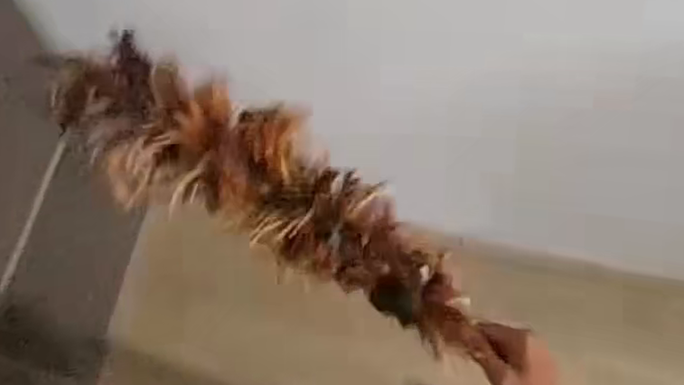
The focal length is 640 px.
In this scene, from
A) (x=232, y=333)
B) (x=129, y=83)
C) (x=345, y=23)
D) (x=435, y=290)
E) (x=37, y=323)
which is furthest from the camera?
(x=232, y=333)

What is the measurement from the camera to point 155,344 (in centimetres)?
153.0

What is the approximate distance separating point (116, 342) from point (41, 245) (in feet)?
0.979

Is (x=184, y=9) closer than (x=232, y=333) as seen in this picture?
Yes

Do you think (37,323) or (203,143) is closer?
(203,143)

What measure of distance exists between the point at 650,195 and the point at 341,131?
2124 mm

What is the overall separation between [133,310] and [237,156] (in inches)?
41.10

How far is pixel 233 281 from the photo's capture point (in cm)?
159.6

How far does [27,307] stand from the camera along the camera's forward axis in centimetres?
134.8

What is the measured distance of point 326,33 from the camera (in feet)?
2.937

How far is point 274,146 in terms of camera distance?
0.600 metres

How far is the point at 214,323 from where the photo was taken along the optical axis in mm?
1578

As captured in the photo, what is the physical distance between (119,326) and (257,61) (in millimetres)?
862

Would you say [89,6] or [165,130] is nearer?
[165,130]

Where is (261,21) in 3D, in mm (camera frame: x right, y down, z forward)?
(-112, -237, 887)

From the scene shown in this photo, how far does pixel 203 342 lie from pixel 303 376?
26.6 centimetres

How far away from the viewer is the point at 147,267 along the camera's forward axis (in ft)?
5.042

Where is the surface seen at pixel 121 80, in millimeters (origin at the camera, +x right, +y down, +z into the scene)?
(-202, -102, 583)

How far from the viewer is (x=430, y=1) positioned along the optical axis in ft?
2.850

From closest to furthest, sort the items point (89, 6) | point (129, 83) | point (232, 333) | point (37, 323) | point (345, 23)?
point (129, 83) → point (89, 6) → point (345, 23) → point (37, 323) → point (232, 333)

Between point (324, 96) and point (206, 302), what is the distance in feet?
2.724

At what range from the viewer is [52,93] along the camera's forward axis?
1.954 ft

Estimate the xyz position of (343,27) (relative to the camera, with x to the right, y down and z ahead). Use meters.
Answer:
(0.002, -0.230, 0.893)
